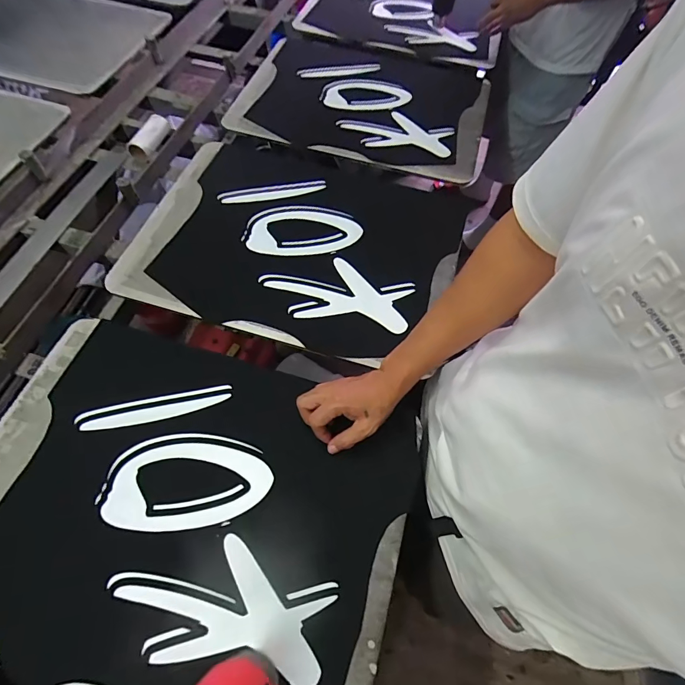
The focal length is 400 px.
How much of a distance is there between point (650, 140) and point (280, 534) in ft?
1.67

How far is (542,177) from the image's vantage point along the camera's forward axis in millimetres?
359

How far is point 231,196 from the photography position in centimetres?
75.0

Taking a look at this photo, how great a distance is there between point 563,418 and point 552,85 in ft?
3.90

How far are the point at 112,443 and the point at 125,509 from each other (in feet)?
0.29

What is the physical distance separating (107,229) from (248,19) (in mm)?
995

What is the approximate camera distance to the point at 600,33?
97.2 cm

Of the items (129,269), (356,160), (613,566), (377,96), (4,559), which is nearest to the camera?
(613,566)

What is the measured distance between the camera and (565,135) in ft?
1.11

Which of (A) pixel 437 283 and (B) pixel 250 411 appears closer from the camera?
(B) pixel 250 411

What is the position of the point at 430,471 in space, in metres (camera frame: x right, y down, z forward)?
(0.124, 0.182, 0.557)

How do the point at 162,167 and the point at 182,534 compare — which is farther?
the point at 162,167

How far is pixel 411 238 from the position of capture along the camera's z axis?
1033 millimetres

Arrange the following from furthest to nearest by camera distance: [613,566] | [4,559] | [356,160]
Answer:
1. [356,160]
2. [4,559]
3. [613,566]

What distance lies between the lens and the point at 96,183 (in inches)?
32.77

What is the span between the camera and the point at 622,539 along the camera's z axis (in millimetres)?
220

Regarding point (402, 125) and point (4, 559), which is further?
point (402, 125)

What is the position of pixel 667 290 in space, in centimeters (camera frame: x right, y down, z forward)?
(16.0, -2.5, 19.5)

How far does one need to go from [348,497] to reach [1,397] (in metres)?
0.52

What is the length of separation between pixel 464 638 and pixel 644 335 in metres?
1.21

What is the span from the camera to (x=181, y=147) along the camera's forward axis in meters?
0.88

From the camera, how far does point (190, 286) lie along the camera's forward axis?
0.65 m

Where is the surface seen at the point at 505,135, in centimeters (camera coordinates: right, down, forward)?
(49.9, -63.4, 121.3)
